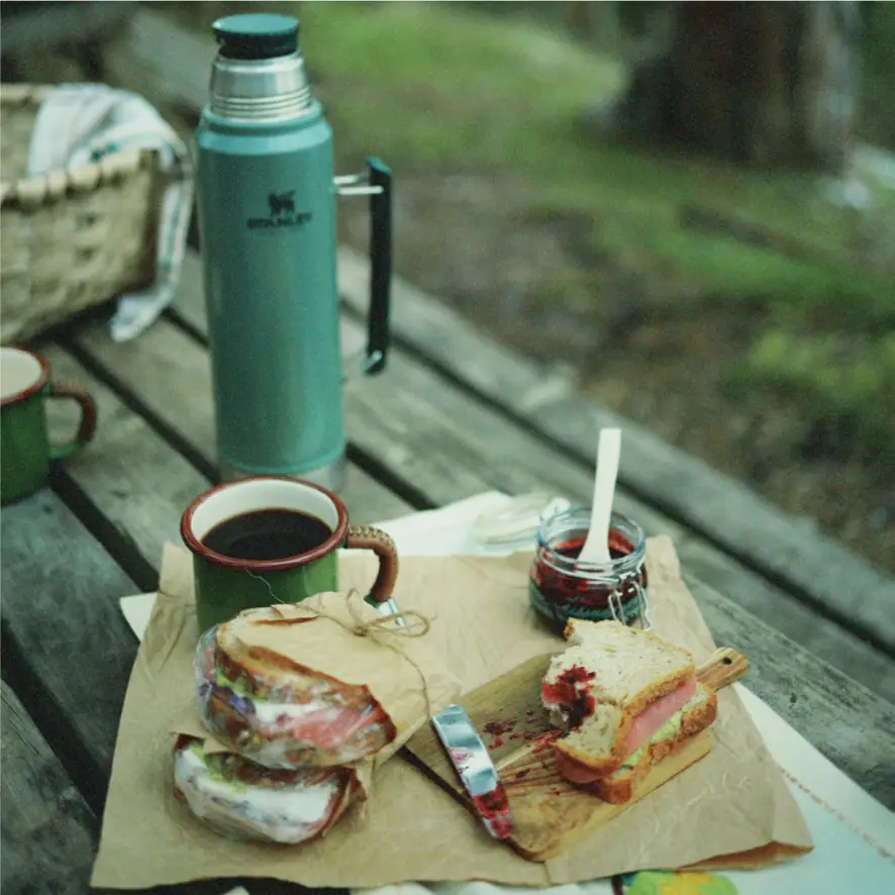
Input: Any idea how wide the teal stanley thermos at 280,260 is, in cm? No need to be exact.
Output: 13 cm
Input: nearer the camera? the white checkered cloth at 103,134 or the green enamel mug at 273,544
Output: the green enamel mug
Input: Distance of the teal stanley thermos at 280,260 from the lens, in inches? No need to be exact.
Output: 49 in
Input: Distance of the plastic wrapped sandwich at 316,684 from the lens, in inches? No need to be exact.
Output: 40 in
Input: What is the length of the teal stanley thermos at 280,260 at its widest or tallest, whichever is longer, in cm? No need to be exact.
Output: 33 cm
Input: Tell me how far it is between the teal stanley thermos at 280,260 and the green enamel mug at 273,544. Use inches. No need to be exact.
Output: 9 in
